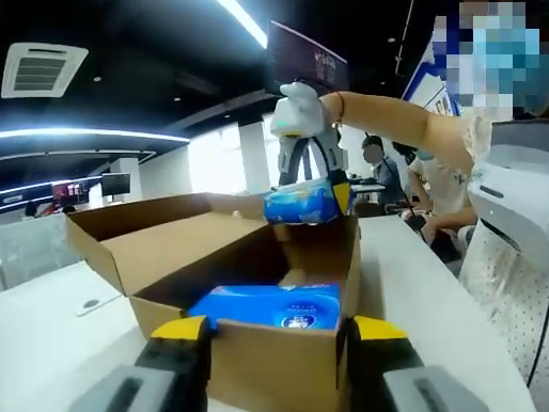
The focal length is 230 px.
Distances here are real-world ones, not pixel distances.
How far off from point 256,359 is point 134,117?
4.53 m

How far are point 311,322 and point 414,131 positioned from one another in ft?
1.25

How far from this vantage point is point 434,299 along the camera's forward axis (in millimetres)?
204

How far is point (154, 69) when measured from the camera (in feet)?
7.52

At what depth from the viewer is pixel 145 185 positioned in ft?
18.08

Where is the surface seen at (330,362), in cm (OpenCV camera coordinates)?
(2.7, 7.2, 8.4)

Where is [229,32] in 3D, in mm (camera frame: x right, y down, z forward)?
(-529, -2072, 2035)

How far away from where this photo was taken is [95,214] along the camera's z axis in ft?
0.74

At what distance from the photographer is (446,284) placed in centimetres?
22.3

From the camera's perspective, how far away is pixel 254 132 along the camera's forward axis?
4.77 m

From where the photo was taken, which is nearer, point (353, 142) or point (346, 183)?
point (346, 183)

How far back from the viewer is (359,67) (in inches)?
122.86

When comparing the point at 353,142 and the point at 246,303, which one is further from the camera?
the point at 353,142

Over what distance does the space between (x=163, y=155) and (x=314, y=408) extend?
6.33m

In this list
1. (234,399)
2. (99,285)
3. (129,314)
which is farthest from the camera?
(99,285)

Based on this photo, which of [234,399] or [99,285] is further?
[99,285]

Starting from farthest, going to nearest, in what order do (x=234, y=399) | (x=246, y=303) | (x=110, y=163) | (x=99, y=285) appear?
(x=110, y=163) > (x=99, y=285) > (x=246, y=303) > (x=234, y=399)

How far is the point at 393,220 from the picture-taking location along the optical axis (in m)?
0.63

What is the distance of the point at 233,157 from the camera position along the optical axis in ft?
16.56

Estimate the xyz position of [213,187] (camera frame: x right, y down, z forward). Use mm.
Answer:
(-1462, -457, 5221)

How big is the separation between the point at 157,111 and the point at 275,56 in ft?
12.21

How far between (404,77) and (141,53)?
165.97 inches

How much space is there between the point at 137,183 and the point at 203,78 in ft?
12.04
